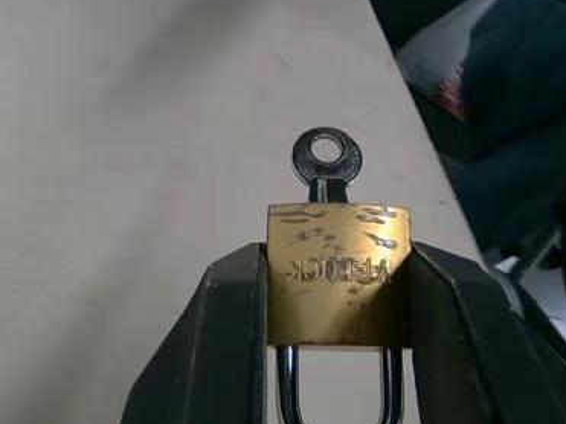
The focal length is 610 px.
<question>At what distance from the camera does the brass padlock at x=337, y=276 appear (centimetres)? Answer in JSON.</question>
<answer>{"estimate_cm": 9.1}</answer>
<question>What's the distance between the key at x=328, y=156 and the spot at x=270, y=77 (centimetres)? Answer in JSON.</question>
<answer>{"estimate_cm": 17.0}</answer>
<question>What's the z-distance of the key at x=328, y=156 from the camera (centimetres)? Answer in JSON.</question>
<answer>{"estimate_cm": 11.2}</answer>
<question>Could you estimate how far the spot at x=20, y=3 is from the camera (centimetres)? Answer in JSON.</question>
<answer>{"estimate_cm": 23.0}</answer>
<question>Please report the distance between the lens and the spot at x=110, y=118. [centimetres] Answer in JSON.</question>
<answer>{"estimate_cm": 21.8}</answer>
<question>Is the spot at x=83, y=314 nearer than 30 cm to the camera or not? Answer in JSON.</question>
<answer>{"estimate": true}</answer>
